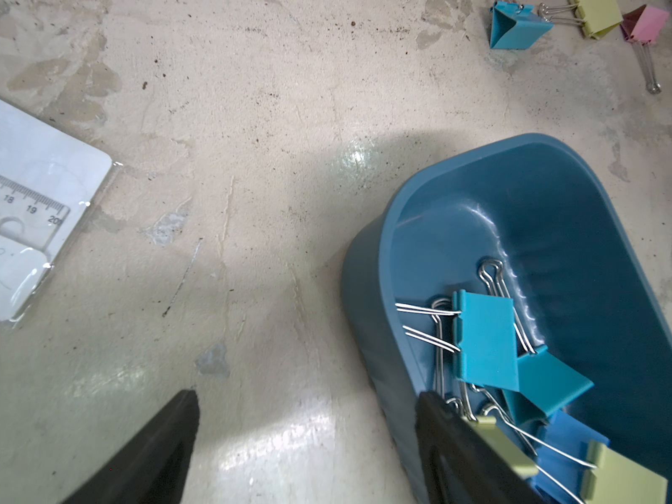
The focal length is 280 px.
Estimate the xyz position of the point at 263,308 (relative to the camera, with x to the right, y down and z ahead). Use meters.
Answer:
(-0.040, 0.028, 0.152)

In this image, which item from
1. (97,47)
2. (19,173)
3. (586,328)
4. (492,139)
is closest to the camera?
(19,173)

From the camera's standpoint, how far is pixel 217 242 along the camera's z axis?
14.8cm

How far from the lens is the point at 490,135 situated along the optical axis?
0.243 metres

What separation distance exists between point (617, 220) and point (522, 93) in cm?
15.3

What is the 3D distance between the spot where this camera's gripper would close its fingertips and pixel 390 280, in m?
0.049

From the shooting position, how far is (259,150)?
16.5cm

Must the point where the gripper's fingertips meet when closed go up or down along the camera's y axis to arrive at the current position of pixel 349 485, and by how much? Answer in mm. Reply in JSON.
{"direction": "down", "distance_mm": 68}

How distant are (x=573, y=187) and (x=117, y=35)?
0.897 ft

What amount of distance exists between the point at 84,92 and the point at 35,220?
0.068m

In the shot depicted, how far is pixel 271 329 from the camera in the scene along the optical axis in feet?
0.496

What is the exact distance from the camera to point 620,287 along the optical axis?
17.5 cm

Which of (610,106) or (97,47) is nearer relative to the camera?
(97,47)

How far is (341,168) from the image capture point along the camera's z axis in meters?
0.183

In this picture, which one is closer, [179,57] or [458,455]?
[458,455]

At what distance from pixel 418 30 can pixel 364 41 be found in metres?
0.056

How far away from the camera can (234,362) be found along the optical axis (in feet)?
0.465

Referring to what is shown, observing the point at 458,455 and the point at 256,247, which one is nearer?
the point at 458,455

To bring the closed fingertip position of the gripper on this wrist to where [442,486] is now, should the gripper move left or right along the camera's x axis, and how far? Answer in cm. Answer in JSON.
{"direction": "right", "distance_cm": 3.5}

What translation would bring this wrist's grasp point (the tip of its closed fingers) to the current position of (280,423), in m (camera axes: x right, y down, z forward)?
(-0.022, 0.034, 0.049)

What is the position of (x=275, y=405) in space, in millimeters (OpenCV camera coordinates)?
(-32, 74, 146)

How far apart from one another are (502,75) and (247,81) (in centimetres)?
22.9

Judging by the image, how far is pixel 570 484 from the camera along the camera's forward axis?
0.170 meters

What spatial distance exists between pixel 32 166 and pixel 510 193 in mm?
267

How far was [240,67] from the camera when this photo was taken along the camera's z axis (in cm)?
16.9

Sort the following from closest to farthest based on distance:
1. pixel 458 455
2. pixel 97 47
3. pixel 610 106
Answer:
pixel 458 455 → pixel 97 47 → pixel 610 106

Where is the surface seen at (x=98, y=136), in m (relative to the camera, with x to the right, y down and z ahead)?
(-0.122, -0.055, 0.134)
